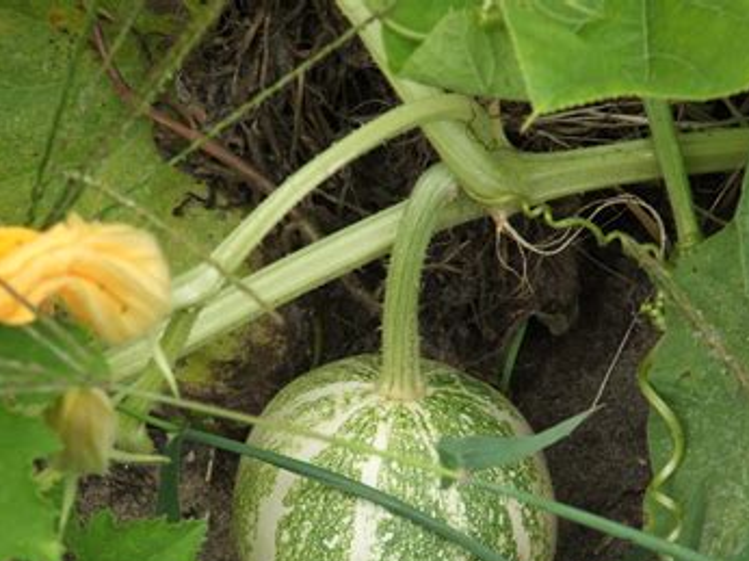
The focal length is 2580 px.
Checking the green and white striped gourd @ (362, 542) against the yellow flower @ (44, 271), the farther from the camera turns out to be the green and white striped gourd.
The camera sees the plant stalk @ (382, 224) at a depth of 104.4 centimeters.
